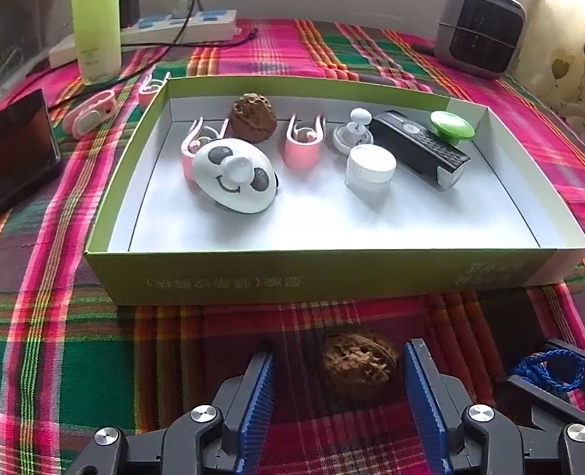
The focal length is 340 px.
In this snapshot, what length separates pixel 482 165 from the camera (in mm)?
223

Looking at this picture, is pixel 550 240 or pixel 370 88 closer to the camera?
pixel 550 240

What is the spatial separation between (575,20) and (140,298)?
829 mm

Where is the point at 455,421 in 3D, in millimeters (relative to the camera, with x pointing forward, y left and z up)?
(67, -39, -45)

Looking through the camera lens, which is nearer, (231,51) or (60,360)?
(60,360)

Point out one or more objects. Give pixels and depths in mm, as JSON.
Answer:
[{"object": "box", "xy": [330, 276], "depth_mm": 124}, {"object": "black light", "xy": [421, 149], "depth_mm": 189}, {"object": "brown walnut", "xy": [253, 117], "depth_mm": 191}]

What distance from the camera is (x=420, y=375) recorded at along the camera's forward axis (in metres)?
0.089

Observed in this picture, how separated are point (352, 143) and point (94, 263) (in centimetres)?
15.5

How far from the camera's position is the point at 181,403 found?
11.0 cm

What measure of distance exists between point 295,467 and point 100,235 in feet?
0.364

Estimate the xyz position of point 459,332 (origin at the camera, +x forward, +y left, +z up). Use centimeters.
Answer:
(13.6, -7.5, -4.3)

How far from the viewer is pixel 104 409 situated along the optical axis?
0.104 metres

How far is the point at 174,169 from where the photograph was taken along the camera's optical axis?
188 millimetres

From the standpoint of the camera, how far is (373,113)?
22.6 centimetres

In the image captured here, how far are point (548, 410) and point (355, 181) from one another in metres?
0.146

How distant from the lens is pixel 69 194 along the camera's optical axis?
174 mm

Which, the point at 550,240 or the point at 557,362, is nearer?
the point at 557,362

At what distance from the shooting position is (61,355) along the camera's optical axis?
0.115 m
